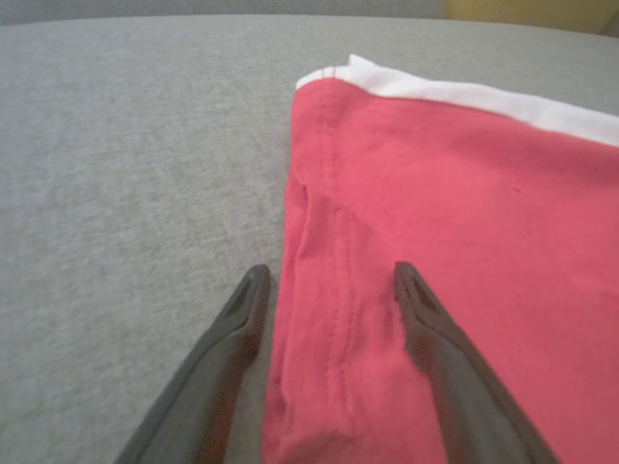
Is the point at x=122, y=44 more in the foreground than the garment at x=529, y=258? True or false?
False.
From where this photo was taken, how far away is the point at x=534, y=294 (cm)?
That's 10.1 centimeters.
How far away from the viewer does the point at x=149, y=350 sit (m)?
Estimated at 0.088 meters.
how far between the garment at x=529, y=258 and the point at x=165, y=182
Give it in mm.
Just about 136 millimeters.
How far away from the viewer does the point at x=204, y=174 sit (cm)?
Looks like 12.3 centimeters.
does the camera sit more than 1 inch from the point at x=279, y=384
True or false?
True.
